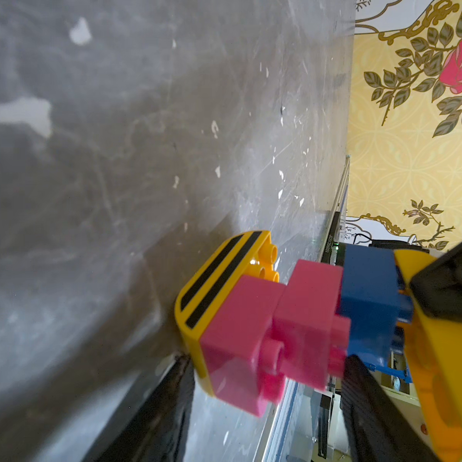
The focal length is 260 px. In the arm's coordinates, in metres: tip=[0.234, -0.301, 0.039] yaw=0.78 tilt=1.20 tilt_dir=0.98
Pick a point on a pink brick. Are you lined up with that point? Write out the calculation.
Pink brick: at (238, 340)
Going straight down, the gripper lands at: (261, 369)
Gap right in the picture ~ -0.012 m
Gap up in the picture ~ 0.020 m
Picture right, in the arm's axes = (cos(yaw), sin(yaw)) = (cos(0.78), sin(0.78)) = (0.711, 0.703)
Picture up, in the arm's axes = (-sin(yaw), cos(yaw)) = (-0.703, 0.711)
Move = gap right * picture right + gap up * picture up = -0.012 * (0.711, 0.703) + 0.020 * (-0.703, 0.711) = (-0.023, 0.006) m
New position = tip + move = (0.234, -0.301) + (-0.023, 0.006) = (0.211, -0.295) m
Length of the move = sqrt((-0.023)**2 + 0.006**2) = 0.024 m
Lined up (within 0.02 m)? 0.024 >= 0.02, so no
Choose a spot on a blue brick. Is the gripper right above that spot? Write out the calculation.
Blue brick: at (367, 295)
Going straight down, the gripper lands at: (261, 369)
Gap right in the picture ~ 0.017 m
Gap up in the picture ~ 0.027 m
Picture right, in the arm's axes = (cos(yaw), sin(yaw)) = (cos(0.78), sin(0.78)) = (0.711, 0.703)
Picture up, in the arm's axes = (-sin(yaw), cos(yaw)) = (-0.703, 0.711)
Move = gap right * picture right + gap up * picture up = 0.017 * (0.711, 0.703) + 0.027 * (-0.703, 0.711) = (-0.007, 0.031) m
New position = tip + move = (0.234, -0.301) + (-0.007, 0.031) = (0.227, -0.270) m
Length of the move = sqrt((-0.007)**2 + 0.031**2) = 0.032 m
Lined up (within 0.02 m)? 0.032 >= 0.02, so no
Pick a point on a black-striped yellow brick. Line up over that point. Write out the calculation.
Black-striped yellow brick: at (209, 288)
Going straight down, the gripper lands at: (261, 369)
Gap right in the picture ~ 0.001 m
Gap up in the picture ~ 0.027 m
Picture right, in the arm's axes = (cos(yaw), sin(yaw)) = (cos(0.78), sin(0.78)) = (0.711, 0.703)
Picture up, in the arm's axes = (-sin(yaw), cos(yaw)) = (-0.703, 0.711)
Move = gap right * picture right + gap up * picture up = 0.001 * (0.711, 0.703) + 0.027 * (-0.703, 0.711) = (-0.018, 0.020) m
New position = tip + move = (0.234, -0.301) + (-0.018, 0.020) = (0.216, -0.281) m
Length of the move = sqrt((-0.018)**2 + 0.020**2) = 0.027 m
Lined up already (within 0.02 m)? 0.027 >= 0.02, so no
